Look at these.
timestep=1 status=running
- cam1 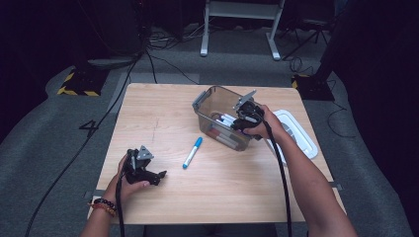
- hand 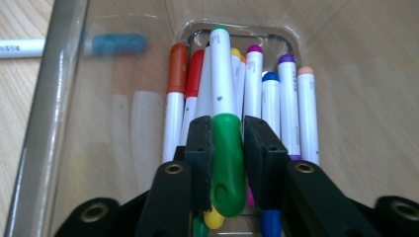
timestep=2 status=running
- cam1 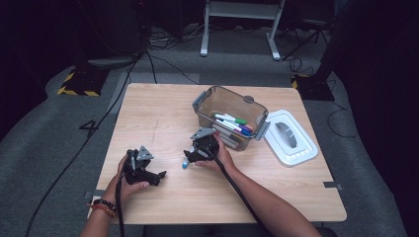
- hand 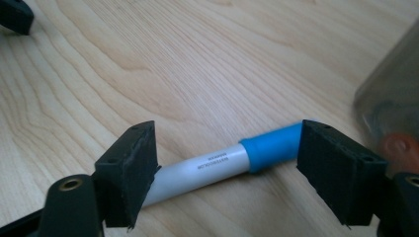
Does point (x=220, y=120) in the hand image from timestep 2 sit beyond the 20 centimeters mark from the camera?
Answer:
No.
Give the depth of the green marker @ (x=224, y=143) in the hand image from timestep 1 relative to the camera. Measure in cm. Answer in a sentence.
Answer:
From where the picture was taken, the green marker @ (x=224, y=143) in the hand image from timestep 1 is about 9.2 centimeters away.
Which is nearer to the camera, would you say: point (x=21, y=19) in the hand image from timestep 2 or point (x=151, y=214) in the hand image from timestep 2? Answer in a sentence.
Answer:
Of point (x=21, y=19) in the hand image from timestep 2 and point (x=151, y=214) in the hand image from timestep 2, the one in front from the camera's view is point (x=151, y=214) in the hand image from timestep 2.
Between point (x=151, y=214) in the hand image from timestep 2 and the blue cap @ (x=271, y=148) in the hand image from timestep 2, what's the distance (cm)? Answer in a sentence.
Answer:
The 3D distance between point (x=151, y=214) in the hand image from timestep 2 and the blue cap @ (x=271, y=148) in the hand image from timestep 2 comes to 6.7 centimeters.
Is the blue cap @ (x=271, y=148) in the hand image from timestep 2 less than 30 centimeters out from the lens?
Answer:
Yes.
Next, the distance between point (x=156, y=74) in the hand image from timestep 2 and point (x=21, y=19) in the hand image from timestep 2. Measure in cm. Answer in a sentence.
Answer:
Between point (x=156, y=74) in the hand image from timestep 2 and point (x=21, y=19) in the hand image from timestep 2, the distance is 10.0 centimeters.
